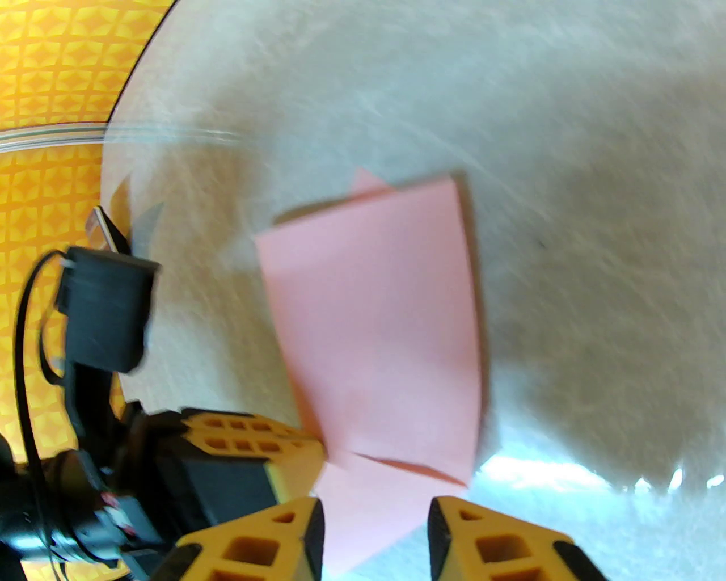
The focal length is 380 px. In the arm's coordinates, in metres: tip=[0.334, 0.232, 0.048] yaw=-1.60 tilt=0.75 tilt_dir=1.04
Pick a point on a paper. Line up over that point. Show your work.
Paper: pixel (369, 279)
Spot straight below the gripper: (460, 439)
Gap right in the image ≈ -0.040 m
Gap up in the image ≈ 0.053 m
Image right, in the arm's axes = (cos(yaw), sin(yaw)) = (cos(-1.60), sin(-1.60)) = (-0.029, -1.000)
Image up, in the arm's axes = (-sin(yaw), cos(yaw)) = (1.000, -0.029)
Move = gap right × image right + gap up × image up = -0.040 × (-0.029, -1.000) + 0.053 × (1.000, -0.029) = (0.054, 0.038) m
Goal = tip + move = (0.334, 0.232) + (0.054, 0.038) = (0.388, 0.270) m
Length of the move = √(0.054² + 0.038²) = 0.066 m
Lined up before the move (within 0.02 m)? 0.066 ≥ 0.02, so no
